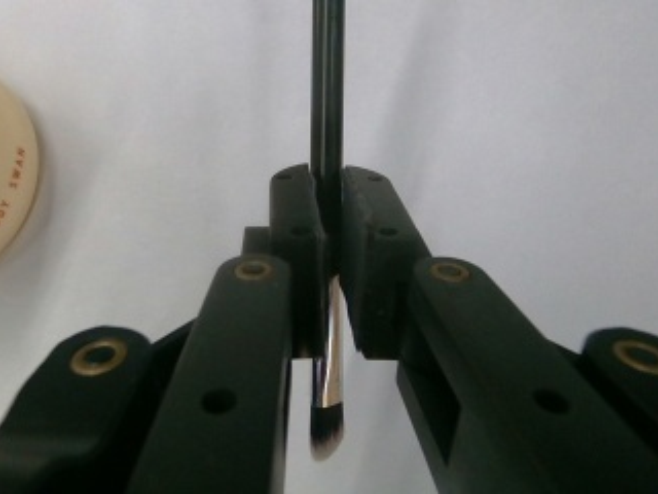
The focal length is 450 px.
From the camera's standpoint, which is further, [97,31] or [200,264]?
[97,31]

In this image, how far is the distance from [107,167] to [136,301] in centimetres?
6.2

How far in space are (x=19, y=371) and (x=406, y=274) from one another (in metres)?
0.183

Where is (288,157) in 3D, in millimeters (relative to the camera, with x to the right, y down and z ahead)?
(-17, -37, 183)

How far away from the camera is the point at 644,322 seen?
15.7 cm

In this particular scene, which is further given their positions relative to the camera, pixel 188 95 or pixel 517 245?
pixel 188 95

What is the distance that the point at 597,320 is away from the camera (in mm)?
159

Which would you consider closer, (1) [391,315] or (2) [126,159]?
(1) [391,315]

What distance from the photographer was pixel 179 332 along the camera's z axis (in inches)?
2.92

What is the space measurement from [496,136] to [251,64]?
106mm

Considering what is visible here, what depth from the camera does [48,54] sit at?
20.8cm

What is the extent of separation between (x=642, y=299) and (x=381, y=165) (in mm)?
101

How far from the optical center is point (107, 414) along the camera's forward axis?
0.171ft

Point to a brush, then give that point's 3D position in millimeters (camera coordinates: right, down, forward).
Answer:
(327,124), at (0, -27, 100)

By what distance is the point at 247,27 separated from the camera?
196mm

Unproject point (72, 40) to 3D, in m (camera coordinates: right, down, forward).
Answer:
(-0.124, -0.100, 0.207)

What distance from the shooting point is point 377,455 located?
15.9cm

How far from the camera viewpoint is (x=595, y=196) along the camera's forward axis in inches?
6.53
